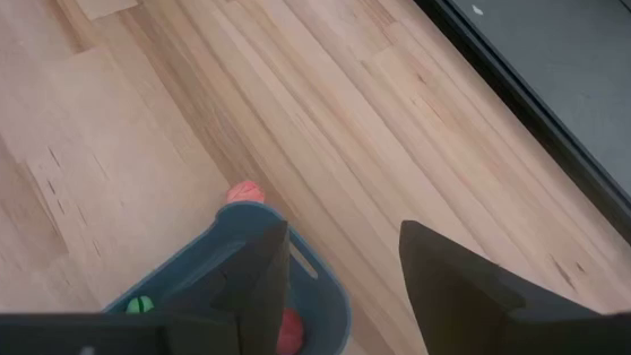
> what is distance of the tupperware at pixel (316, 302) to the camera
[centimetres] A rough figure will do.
24 centimetres.
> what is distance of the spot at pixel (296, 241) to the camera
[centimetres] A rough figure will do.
23 centimetres.
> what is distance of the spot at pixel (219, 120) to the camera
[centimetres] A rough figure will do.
29 centimetres.
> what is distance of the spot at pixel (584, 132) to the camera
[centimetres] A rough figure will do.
158 centimetres.
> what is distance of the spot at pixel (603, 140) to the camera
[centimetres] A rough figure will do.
159 centimetres.
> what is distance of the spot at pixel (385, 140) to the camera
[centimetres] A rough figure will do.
32 centimetres.
